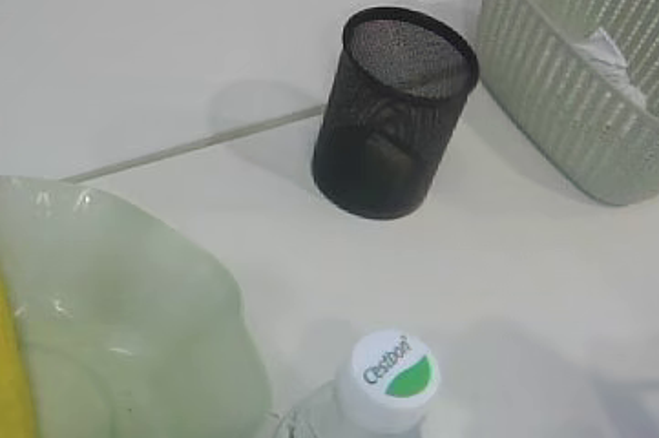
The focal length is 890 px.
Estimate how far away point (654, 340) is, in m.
0.592
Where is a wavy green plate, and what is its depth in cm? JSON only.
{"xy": [148, 376], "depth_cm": 44.9}
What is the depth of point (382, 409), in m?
0.282
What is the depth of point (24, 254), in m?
0.437
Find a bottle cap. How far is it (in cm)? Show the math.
Pixel: (387, 384)
Edges: (364, 427), (410, 334)
Span in the image = sqrt((410 - 364)^2 + (427 - 334)^2) = 104 px
True span: about 3.4 cm
Depth = focal length * true span / span in the image = 890 * 3.4 / 104 = 29.1 cm
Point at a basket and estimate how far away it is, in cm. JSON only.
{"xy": [623, 148], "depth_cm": 61.3}
